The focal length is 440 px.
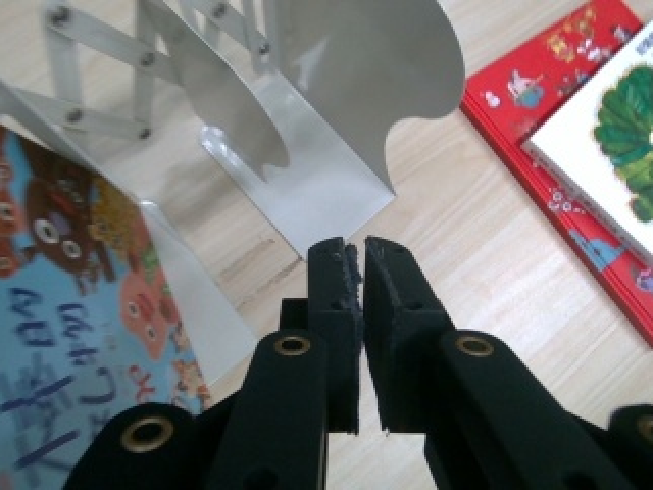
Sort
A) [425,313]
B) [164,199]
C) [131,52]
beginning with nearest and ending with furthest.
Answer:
[425,313] → [131,52] → [164,199]

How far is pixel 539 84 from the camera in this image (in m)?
0.35

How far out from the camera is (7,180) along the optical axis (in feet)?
0.60

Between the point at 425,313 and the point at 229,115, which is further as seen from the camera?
the point at 229,115

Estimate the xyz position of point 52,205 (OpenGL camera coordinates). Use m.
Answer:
(-0.132, 0.019, -0.208)

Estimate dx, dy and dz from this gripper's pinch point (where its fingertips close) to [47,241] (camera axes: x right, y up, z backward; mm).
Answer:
(-131, 9, -80)

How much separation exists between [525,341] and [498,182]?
0.396 ft

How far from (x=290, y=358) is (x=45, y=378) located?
0.440 ft

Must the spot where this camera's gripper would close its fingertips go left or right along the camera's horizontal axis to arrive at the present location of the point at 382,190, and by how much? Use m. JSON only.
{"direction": "right", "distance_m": 0.035}

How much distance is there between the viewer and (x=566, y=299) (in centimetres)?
32.9

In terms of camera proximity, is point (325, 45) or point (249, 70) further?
point (249, 70)

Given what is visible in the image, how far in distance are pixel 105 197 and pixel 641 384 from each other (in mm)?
387

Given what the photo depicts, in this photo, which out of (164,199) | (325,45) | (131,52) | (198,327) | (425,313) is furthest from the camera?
(164,199)

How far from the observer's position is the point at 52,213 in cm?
20.5

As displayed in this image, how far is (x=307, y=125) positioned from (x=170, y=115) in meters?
0.10

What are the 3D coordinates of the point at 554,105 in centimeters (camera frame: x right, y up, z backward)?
(17.8, 11.0, -35.0)

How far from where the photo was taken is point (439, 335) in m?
0.08

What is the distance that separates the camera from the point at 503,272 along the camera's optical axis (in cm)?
33.0

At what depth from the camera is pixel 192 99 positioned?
0.29 metres

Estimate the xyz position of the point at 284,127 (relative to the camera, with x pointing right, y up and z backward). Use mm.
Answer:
(-32, 90, -340)

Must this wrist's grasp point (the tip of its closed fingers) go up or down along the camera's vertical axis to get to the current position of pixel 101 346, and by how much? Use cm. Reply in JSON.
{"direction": "down", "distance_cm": 3.9}

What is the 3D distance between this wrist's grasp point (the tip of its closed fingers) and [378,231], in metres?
0.22

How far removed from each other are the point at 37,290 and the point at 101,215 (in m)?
0.09

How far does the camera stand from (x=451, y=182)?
34.2 centimetres

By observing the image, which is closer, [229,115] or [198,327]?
[229,115]

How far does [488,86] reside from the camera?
0.35 metres

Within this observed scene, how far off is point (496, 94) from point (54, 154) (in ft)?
1.02
